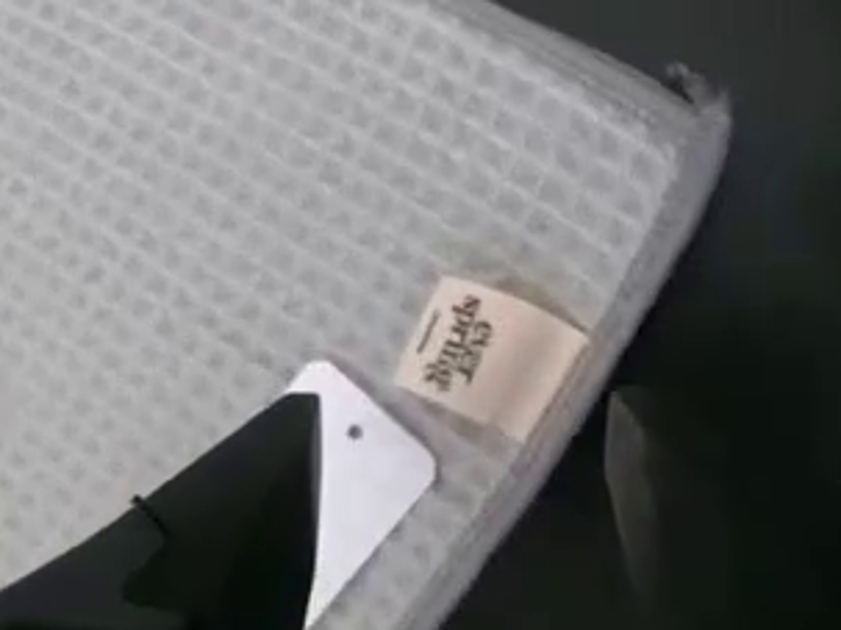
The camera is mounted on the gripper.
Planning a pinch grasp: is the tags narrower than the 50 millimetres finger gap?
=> yep
